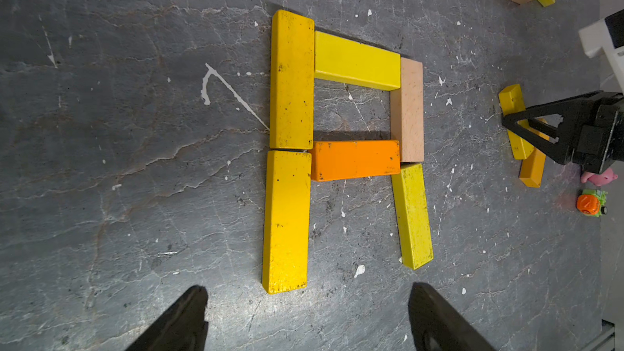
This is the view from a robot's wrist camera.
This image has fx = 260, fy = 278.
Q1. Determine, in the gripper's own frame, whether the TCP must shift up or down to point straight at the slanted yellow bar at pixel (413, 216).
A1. Down.

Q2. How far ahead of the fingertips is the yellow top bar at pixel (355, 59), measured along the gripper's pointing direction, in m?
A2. 0.158 m.

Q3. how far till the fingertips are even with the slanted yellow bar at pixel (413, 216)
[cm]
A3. 12.8 cm.

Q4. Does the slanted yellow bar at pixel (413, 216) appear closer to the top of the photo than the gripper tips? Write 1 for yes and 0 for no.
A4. 1.

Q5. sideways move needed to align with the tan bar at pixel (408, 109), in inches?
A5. 3.6 in right.

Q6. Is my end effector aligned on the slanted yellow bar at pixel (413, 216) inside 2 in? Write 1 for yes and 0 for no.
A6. 0

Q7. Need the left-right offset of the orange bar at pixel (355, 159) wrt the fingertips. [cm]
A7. 3.7 cm right.

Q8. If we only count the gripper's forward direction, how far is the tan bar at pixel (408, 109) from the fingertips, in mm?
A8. 169 mm.

